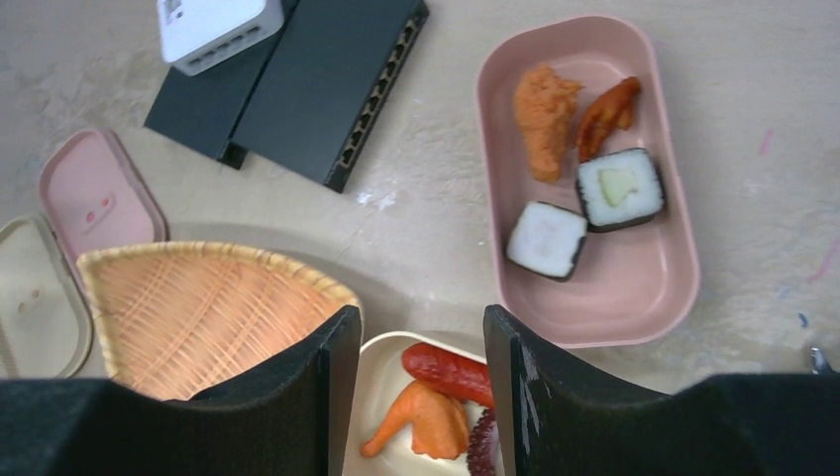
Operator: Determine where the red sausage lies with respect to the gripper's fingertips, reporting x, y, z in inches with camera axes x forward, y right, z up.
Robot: 4.0, 0.6, -1.9
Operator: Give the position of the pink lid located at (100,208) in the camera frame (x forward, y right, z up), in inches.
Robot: 16.0, -12.4, 1.3
